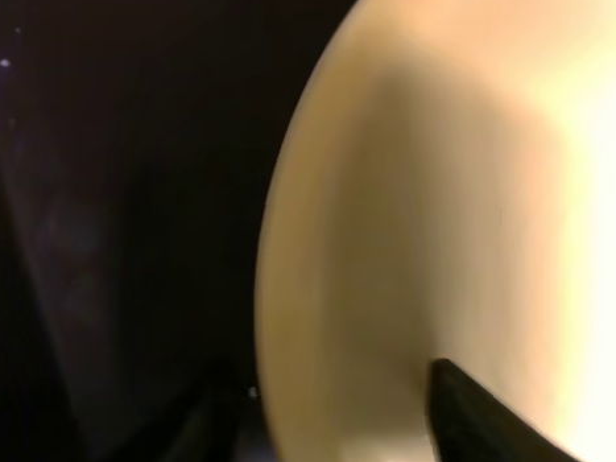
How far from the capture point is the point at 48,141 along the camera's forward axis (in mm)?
92

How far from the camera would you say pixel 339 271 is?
9.7cm

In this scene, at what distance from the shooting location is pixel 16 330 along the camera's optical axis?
0.094 m

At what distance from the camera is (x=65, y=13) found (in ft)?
0.300

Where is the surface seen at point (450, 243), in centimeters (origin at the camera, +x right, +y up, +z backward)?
(3.3, -0.3, -9.7)

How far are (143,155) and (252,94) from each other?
0.027m

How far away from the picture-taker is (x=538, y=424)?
10.0 centimetres

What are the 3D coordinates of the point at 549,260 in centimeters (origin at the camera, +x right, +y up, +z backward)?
(5.7, -0.7, -9.9)

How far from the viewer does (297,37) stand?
93 millimetres

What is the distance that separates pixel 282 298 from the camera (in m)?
0.095

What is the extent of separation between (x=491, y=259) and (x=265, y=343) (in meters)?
0.055

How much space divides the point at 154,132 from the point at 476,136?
71mm

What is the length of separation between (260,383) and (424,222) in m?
0.051

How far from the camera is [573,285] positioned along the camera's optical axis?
9.9 centimetres

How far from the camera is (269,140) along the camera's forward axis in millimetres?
94

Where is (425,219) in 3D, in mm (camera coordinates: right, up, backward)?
(27, 3, -97)

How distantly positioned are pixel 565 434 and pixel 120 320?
108 millimetres

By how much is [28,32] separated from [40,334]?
0.064m
